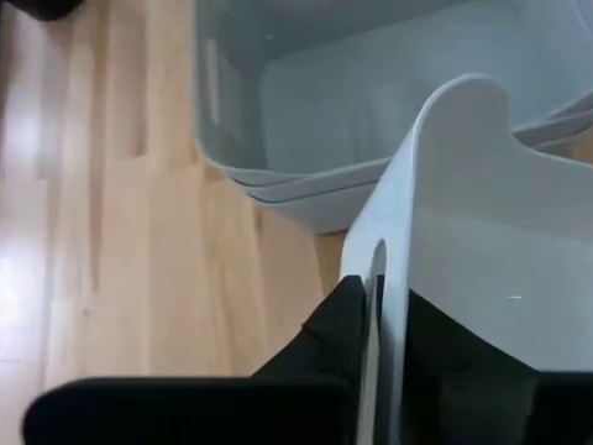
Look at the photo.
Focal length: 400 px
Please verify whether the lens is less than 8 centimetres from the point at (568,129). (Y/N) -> N.
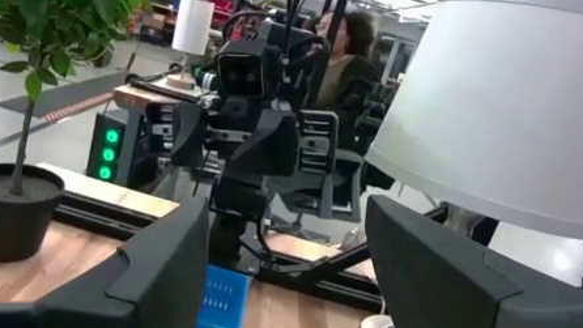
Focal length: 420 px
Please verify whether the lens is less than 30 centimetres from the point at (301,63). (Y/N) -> N.
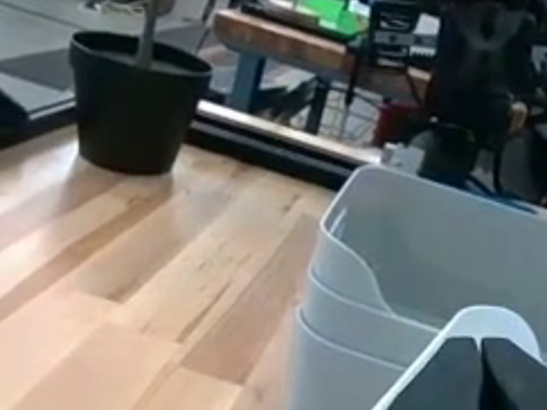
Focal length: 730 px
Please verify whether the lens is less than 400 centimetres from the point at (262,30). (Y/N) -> Y.
